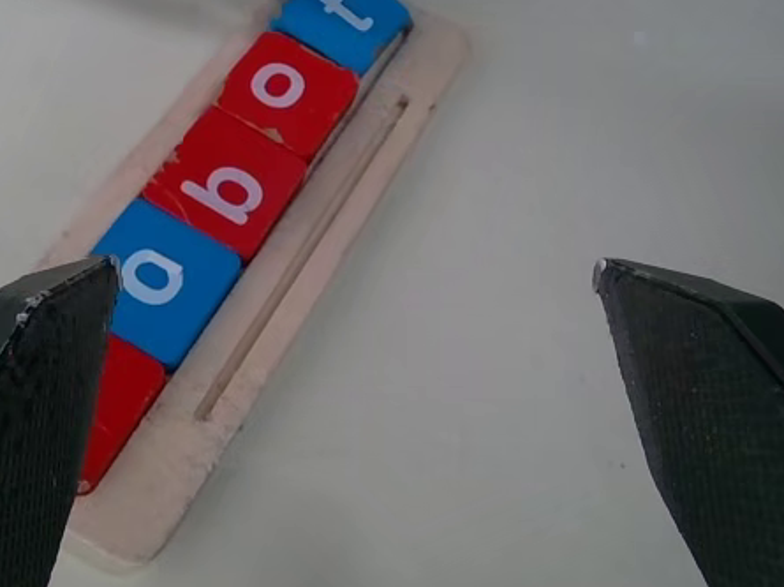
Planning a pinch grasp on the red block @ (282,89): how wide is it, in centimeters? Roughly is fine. 3 cm.
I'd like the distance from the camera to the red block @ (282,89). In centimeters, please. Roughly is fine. 19 cm.
